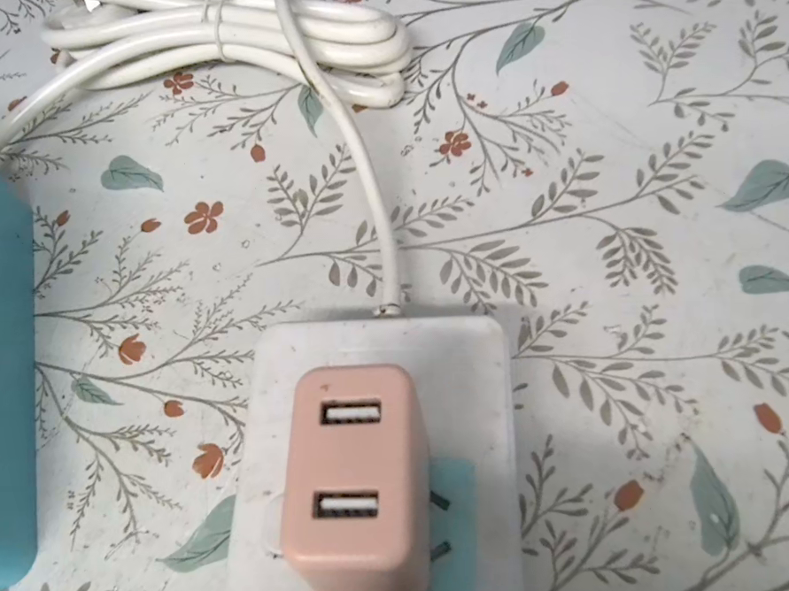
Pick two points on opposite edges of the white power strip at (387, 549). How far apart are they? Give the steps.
Actual span ≈ 7.6 cm
Edge pixels: (229, 558), (519, 543)
Span in the image = √((519 − 229)² + (558 − 543)²) = 290 px
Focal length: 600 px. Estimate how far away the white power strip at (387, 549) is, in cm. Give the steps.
Depth = focal length × actual span ÷ span in the image = 600 × 7.6 ÷ 290 = 15.7 cm
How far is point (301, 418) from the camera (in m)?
0.122
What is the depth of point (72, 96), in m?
0.290
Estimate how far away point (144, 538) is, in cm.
19.6
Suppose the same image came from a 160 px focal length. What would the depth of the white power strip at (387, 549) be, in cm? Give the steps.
Depth = focal length × actual span ÷ span in the image = 160 × 7.6 ÷ 290 = 4.2 cm
